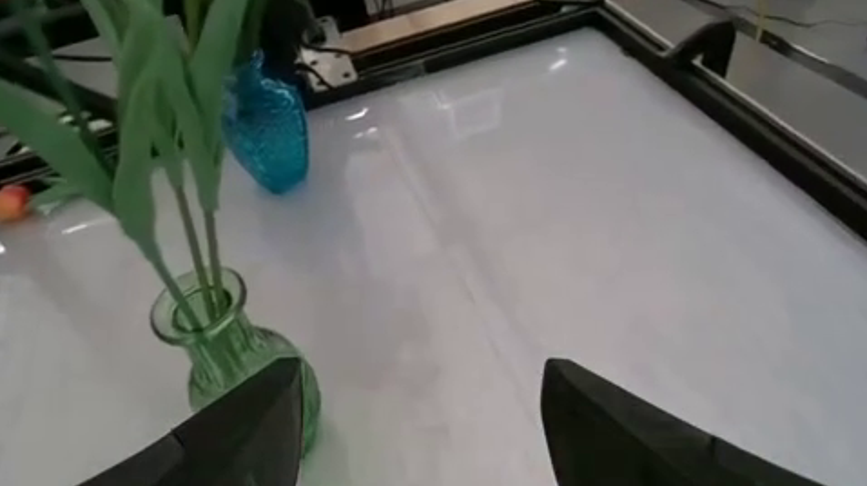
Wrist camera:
Suppose the picture is rotated 270 degrees clockwise. Is the green vase near (x=231, y=347) then in the top or bottom half?
(a) top
(b) bottom
b
Is the gripper's horizontal pixel coordinate larger or smaller than the stem near (x=204, y=276)'s, when x is measured from the right edge of the camera image?
(a) larger
(b) smaller
b
From the camera's view, does the green vase near (x=231, y=347) add to the count of things on the gripper's left side?
(a) yes
(b) no
a
